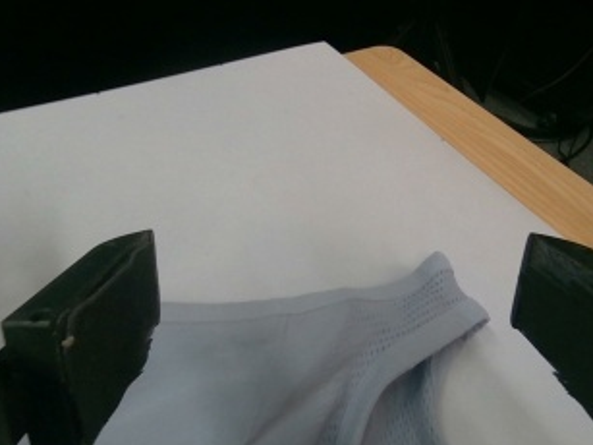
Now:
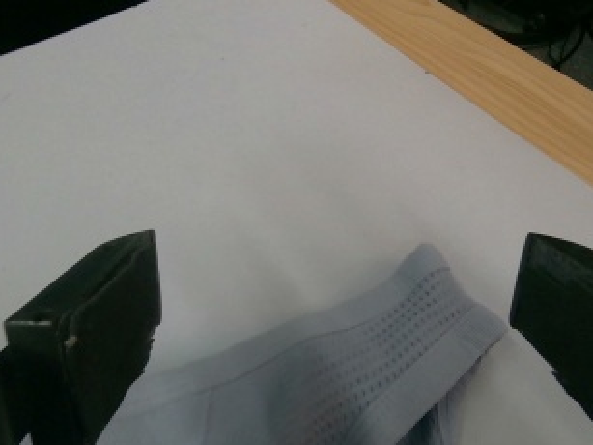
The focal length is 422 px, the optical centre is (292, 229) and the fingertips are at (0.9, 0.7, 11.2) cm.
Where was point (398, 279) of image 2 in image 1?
[417, 274]
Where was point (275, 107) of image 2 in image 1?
[322, 149]
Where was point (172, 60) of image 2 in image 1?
[250, 107]
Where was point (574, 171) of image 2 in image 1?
[551, 226]
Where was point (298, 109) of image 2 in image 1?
[339, 152]
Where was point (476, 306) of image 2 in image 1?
[468, 298]
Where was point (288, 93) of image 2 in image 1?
[333, 141]
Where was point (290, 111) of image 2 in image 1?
[333, 153]
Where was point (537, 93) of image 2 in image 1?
[528, 167]
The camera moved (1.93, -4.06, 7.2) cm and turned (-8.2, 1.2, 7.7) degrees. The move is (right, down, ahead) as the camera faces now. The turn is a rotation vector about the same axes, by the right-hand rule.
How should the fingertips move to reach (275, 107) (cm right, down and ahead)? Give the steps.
In image 1: (322, 149)
Lens distortion: small
With the camera's turn undone = (322, 149) rotated by (8.2, -1.2, -7.7) degrees = (299, 82)
Disparity in y = 82 - 107 = -25 px
Pixels from centre = 82 - 229 = -147 px
Depth = (focal length × move down - pixels from centre × move ahead) / disparity = (422 × (-4.06) - (-147) × 7.2) / (-25) = (-1713.32 - (-1058.4)) / (-25) = -654.92 / (-25) = 26.2 cm
Right of the camera = (x - centre x) × depth / focal length = (275 - 292) × 26.2 / 422 = -1.1 cm
Down from the camera = (y - centre y) × depth / focal length = (107 - 229) × 26.2 / 422 = -7.6 cm
From the fingertips = (right, down, depth) - fingertips = (-1.1, -7.6, 26.2) - (0.9, 0.7, 11.2) = (-2.0, -8.3, 15.0) cm
Is that point where the fingertips would close? no
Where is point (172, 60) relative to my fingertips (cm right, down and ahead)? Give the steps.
In image 1: (250, 107)
Lens distortion: small
With the camera's turn undone = (250, 107) rotated by (8.2, -1.2, -7.7) degrees = (218, 46)
Disparity in x = 218 - 172 = 46 px
Pixels from centre = 218 - 292 = -74 px
Depth = (focal length × move right - pixels from centre × move ahead) / disparity = (422 × 1.93 - (-74) × 7.2) / 46 = (814.46 - (-532.8)) / 46 = 1347.26 / 46 = 29.3 cm
Right of the camera = (x - centre x) × depth / focal length = (172 - 292) × 29.3 / 422 = -8.3 cm
Down from the camera = (y - centre y) × depth / focal length = (60 - 229) × 29.3 / 422 = -11.7 cm
From the fingertips = (right, down, depth) - fingertips = (-8.3, -11.7, 29.3) - (0.9, 0.7, 11.2) = (-9.2, -12.4, 18.1) cm
Is that point where the fingertips would close? no
